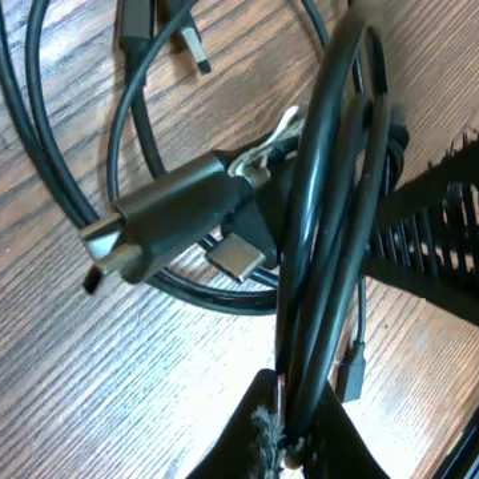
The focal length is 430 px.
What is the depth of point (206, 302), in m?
0.19
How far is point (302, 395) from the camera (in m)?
0.08
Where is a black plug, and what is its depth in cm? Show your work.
Position in the image: (353, 366)
Edge pixels: (346, 401), (355, 342)
Size in pixels = √((355 - 346)² + (401 - 342)²) = 60 px
True size ≈ 3.4 cm
Depth = focal length · true size / size in pixels = 430 · 3.4 / 60 = 24.4 cm
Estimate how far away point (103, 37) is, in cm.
15.1
